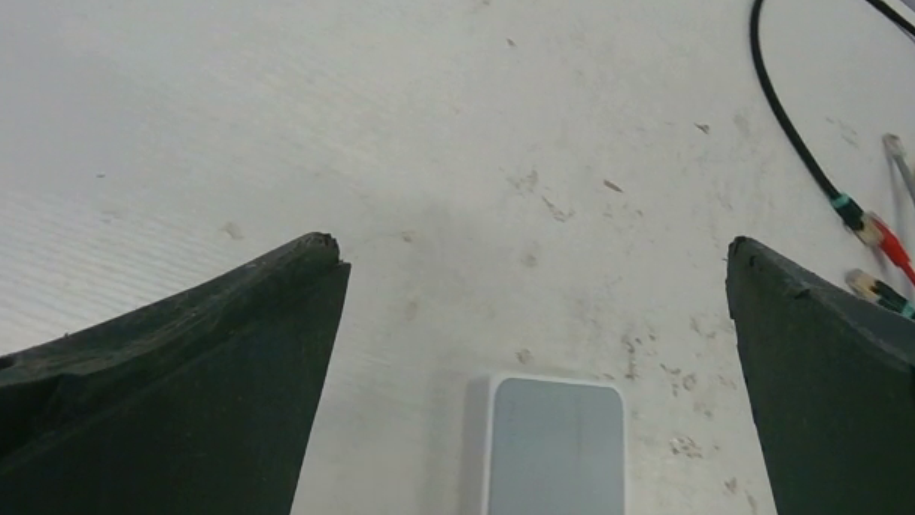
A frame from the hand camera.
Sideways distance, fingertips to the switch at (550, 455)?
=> 0.004 meters to the right.
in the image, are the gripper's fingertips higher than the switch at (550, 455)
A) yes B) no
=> A
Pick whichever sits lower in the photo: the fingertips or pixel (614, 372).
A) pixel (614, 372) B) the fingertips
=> A
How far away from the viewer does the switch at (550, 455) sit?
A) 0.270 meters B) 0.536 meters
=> A
